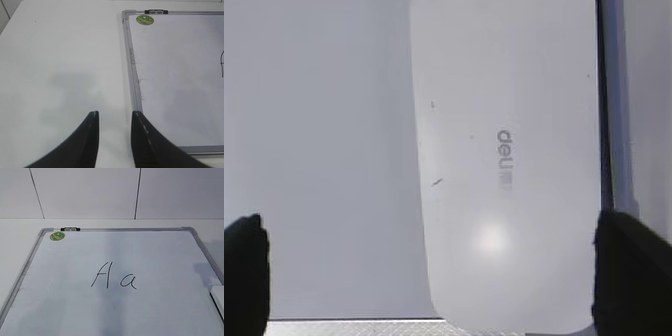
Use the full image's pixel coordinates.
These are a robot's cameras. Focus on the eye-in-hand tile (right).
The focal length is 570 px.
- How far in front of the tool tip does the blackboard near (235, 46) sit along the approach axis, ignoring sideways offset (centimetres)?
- roughly 13.7 cm
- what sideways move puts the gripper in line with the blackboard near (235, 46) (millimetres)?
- left by 79 mm
